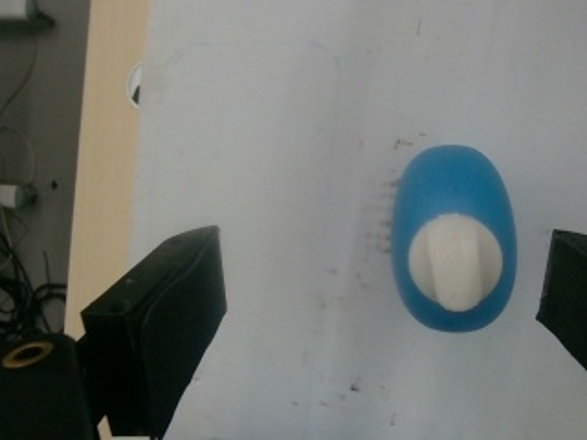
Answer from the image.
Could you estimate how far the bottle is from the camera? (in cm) About 16 cm
